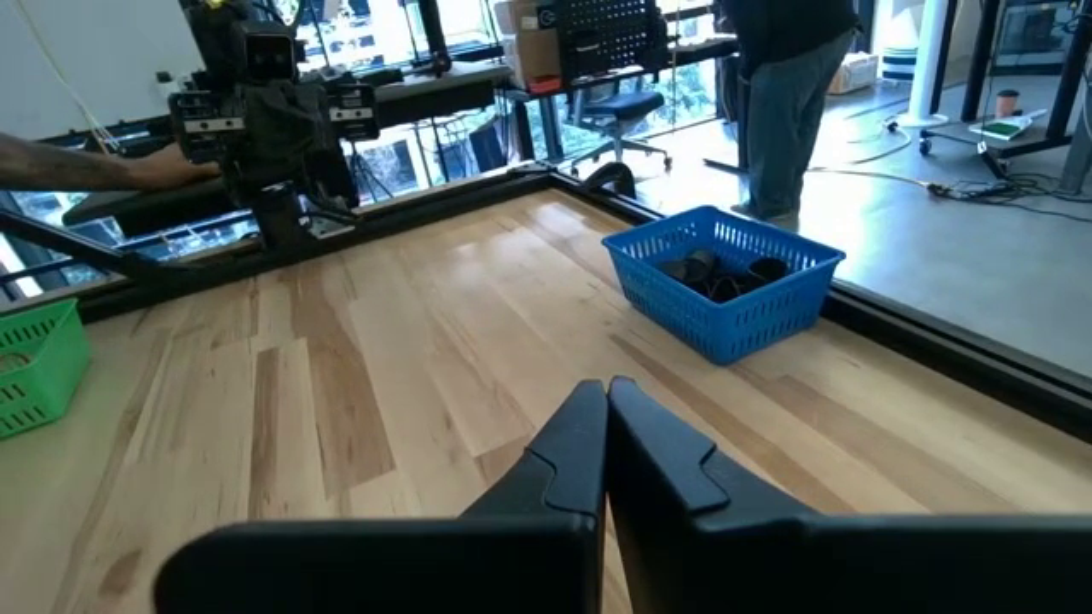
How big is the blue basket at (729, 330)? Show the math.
Physical size ≈ 16.7 cm
Opposite edges: (602, 242), (815, 321)
Apparent size = sqrt((815 - 602)^2 + (321 - 242)^2) = 227 px
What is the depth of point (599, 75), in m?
2.362
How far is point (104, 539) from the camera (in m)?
0.325
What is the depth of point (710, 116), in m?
4.089
